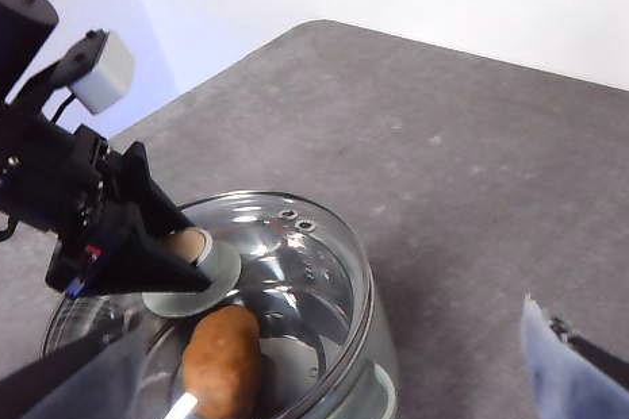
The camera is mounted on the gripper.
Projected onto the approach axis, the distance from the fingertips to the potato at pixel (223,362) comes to 25.9 cm.
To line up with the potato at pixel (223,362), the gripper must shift left.
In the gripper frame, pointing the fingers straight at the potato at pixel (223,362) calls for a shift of 8.2 cm to the left and 19.3 cm down.
